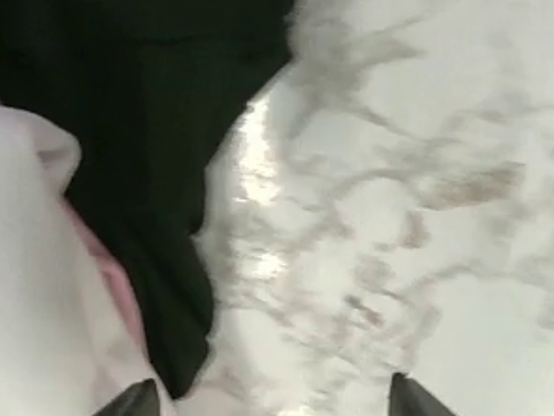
How far off is pixel (110, 256) from whoever took this picture?
About 192 millimeters.

What is the depth value of pixel (481, 119)?
Its depth is about 196 millimeters.

Camera-to-pixel (428, 68) range?
193 millimeters or so.

Calculate the distance from pixel (500, 46) to pixel (383, 127).
It comes to 35 millimeters.

Find the depth of pixel (481, 40).
188 millimeters.

Is pixel (383, 127) less than 400 millimeters out from the lens?
yes

What is the depth value of pixel (270, 200)?
215 millimeters from the camera.

